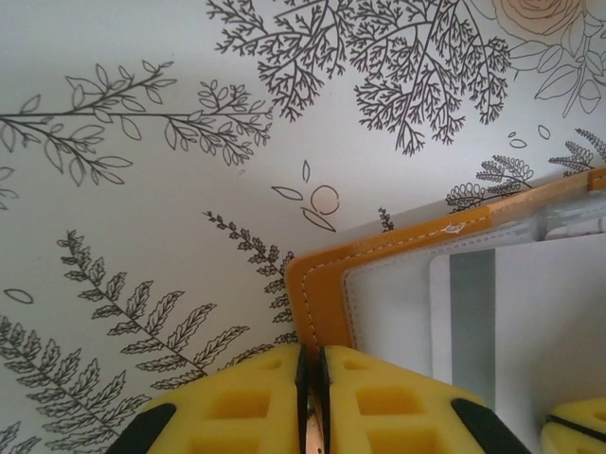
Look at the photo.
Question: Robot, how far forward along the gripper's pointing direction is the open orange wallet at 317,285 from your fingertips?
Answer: 6 mm

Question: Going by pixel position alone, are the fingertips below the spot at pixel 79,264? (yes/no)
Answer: yes

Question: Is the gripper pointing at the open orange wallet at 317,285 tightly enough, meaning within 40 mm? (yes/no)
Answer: yes

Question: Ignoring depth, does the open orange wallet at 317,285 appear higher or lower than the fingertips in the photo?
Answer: higher

